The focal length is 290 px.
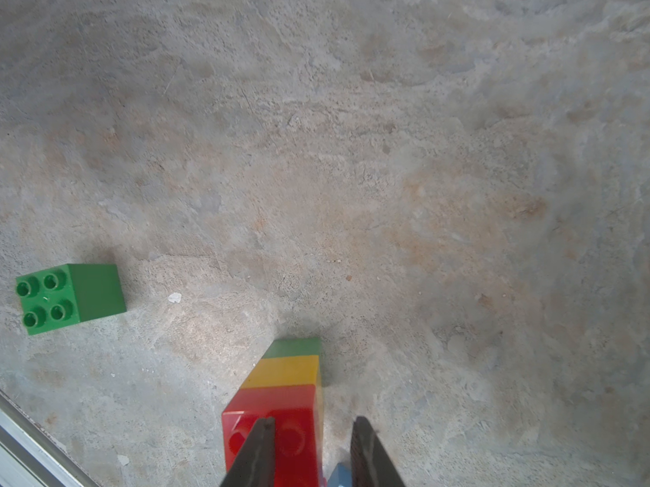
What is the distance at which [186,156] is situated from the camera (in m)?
0.200

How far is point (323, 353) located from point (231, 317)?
0.214 feet

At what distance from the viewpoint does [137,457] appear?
0.187m

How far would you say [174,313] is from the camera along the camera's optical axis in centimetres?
19.3

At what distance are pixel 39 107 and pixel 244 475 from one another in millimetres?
269

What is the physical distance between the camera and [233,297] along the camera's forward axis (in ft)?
0.634

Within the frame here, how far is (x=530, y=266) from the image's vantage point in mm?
195

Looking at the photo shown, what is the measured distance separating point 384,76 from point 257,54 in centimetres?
8.7

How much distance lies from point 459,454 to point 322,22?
0.926ft

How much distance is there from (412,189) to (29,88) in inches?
10.85

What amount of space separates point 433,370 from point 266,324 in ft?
0.373

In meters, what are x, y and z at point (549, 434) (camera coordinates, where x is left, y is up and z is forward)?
(-0.144, -0.115, 0.188)

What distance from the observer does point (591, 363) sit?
0.191m

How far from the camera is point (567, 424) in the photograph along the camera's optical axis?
18.8 cm

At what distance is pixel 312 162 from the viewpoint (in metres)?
0.199

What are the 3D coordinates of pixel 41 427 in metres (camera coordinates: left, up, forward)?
(0.199, -0.120, 0.189)

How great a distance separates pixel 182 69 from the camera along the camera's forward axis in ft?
0.671

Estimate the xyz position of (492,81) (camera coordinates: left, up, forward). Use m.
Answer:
(-0.109, 0.098, 0.203)
